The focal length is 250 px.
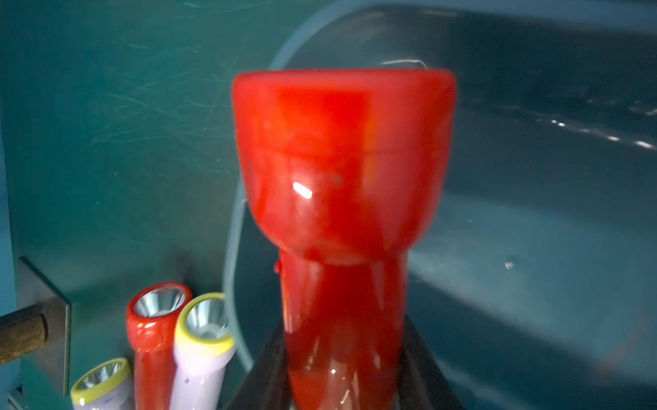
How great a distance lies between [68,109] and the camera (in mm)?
282

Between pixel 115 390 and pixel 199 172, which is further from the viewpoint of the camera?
pixel 115 390

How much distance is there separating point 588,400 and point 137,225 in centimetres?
35.0

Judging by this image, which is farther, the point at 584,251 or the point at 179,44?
the point at 179,44

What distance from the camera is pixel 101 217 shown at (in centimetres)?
28.2

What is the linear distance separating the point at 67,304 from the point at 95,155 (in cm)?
20.3

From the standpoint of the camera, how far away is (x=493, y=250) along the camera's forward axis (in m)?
0.132

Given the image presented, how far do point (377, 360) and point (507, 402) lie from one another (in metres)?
0.129

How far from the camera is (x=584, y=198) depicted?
0.114 metres

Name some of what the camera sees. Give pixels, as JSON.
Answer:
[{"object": "red flashlight", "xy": [343, 164]}]

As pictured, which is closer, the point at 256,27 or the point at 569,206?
the point at 569,206

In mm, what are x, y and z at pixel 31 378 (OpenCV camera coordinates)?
(-473, 258, 422)

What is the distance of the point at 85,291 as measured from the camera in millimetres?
317

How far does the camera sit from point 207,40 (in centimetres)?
19.1

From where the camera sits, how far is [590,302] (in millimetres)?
119

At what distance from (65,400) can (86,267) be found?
0.716ft

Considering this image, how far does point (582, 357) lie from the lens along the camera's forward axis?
4.84 inches

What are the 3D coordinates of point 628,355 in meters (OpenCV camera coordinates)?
(0.137, 0.064, 0.116)
